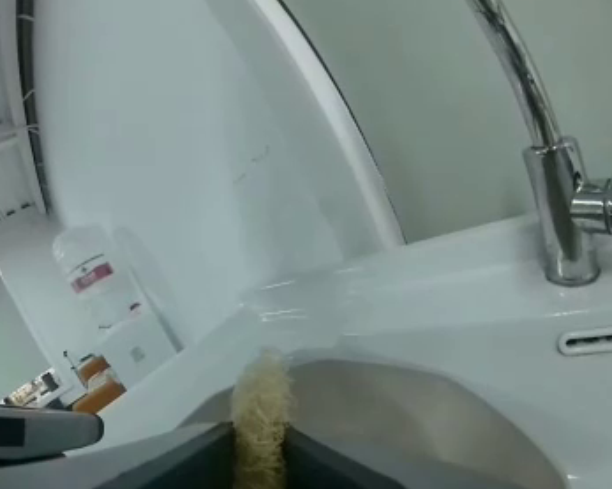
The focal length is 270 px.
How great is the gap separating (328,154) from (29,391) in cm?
427.7

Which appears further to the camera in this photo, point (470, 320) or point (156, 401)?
point (156, 401)

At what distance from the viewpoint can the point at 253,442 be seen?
7.8 centimetres

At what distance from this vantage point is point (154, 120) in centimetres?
53.1

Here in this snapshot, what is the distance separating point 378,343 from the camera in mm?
251

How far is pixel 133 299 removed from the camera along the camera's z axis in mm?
999

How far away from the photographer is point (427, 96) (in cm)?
38.7

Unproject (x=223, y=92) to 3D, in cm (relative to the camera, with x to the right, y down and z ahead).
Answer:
(-12.4, -24.8, 39.6)

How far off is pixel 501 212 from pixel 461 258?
0.577ft

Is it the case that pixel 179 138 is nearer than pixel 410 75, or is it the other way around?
pixel 410 75

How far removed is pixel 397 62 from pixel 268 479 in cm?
51.2

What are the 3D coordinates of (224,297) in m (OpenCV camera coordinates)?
(-0.199, 0.129, 0.627)

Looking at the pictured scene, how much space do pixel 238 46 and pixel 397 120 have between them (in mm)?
267

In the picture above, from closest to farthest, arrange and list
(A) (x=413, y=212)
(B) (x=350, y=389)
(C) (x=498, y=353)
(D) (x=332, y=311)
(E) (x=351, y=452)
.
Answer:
(E) (x=351, y=452), (C) (x=498, y=353), (B) (x=350, y=389), (D) (x=332, y=311), (A) (x=413, y=212)

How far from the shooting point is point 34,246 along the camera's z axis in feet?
7.736

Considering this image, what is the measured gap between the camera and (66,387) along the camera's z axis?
87.79 inches

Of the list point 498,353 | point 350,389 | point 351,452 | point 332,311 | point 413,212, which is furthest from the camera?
point 413,212

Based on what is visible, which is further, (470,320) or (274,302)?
(274,302)

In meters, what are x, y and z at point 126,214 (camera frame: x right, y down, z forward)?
(-0.642, -0.128, 0.838)

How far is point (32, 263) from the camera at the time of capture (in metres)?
2.308

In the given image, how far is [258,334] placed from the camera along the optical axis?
0.404m

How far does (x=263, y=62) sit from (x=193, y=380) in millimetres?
500

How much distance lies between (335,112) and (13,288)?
4.040 meters
